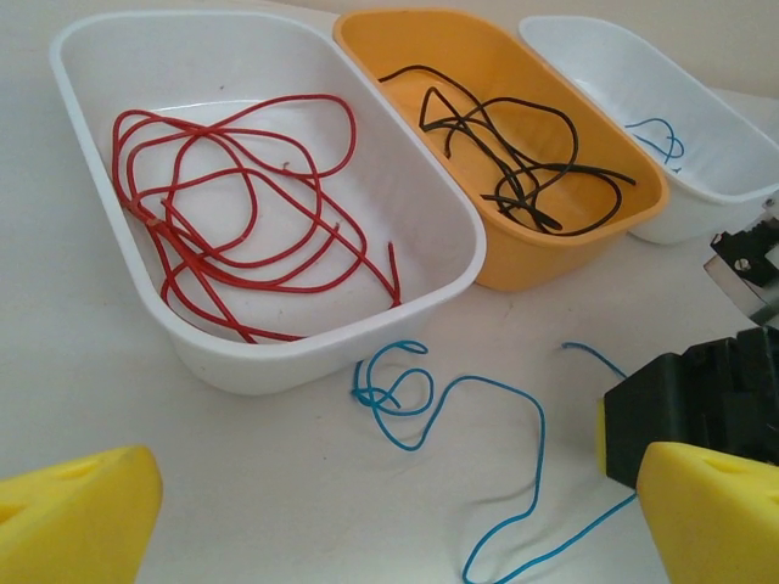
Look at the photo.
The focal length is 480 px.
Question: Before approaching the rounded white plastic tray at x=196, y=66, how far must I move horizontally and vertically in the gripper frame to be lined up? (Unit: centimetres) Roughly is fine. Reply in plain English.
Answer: The alignment correction needed for the rounded white plastic tray at x=196, y=66 in the end effector's frame is 13 centimetres left and 7 centimetres up.

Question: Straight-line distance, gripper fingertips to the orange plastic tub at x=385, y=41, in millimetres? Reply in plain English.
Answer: From the fingertips, the distance to the orange plastic tub at x=385, y=41 comes to 367 millimetres.

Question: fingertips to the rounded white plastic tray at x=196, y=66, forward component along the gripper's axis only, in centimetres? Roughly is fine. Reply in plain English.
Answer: For the fingertips to be even with the rounded white plastic tray at x=196, y=66, the arm must advance 28 centimetres.

